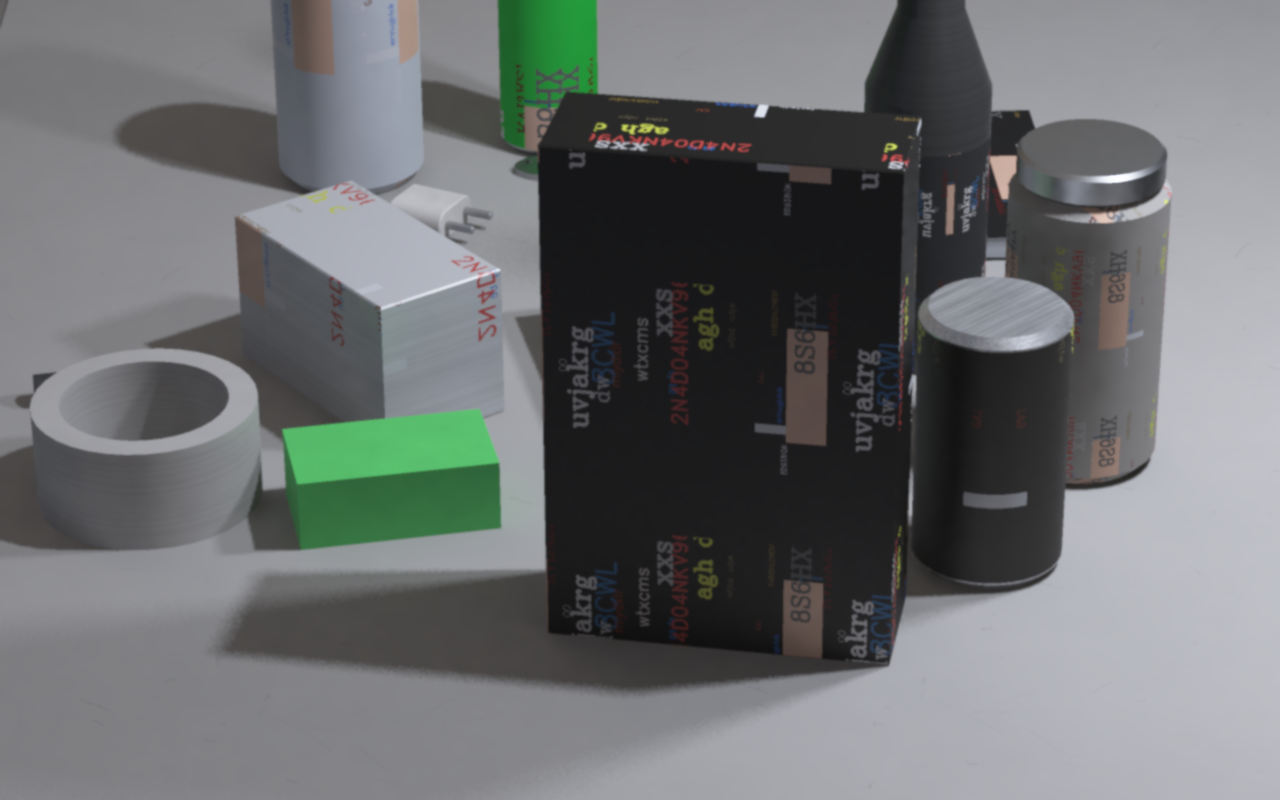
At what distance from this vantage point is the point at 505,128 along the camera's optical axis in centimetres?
206.0

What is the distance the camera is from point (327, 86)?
1.979 metres

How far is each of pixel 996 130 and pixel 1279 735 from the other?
578mm

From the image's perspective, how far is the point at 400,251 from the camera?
178.2cm

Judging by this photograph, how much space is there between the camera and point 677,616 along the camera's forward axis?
160.6 centimetres

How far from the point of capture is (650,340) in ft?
5.076

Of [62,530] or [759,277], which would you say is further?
[62,530]

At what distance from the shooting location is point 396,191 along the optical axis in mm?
2018

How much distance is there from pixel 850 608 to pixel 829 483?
0.059 metres

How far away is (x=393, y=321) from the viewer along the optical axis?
1.737 meters

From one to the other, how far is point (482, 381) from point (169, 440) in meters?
0.173

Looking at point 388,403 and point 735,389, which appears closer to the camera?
point 735,389

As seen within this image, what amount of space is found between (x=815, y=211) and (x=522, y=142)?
0.565 meters

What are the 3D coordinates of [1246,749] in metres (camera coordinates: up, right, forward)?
(-0.141, 0.245, 1.541)

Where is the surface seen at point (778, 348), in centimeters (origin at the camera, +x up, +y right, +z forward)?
(2.1, 5.6, 153.8)

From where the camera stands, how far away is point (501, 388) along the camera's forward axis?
5.883 feet

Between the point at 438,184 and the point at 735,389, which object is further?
the point at 438,184

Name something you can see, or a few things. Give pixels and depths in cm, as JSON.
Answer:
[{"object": "jar", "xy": [1104, 274], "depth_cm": 167.9}, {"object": "can", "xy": [991, 431], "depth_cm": 161.3}]
